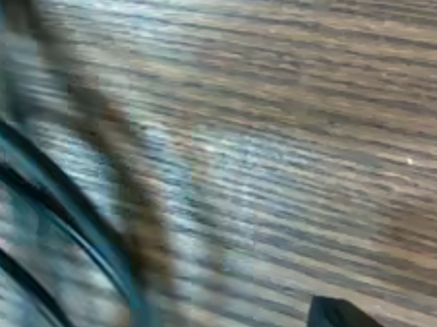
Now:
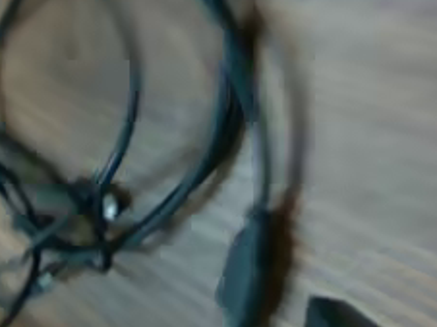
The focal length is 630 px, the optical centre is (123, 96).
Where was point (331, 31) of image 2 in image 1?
out of view
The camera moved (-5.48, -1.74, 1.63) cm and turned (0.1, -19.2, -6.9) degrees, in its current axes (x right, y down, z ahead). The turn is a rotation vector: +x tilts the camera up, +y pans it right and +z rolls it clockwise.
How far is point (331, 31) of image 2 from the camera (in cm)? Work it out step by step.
Same point in image 1: out of view, so can't triangulate
Depth ≈ 14.0 cm
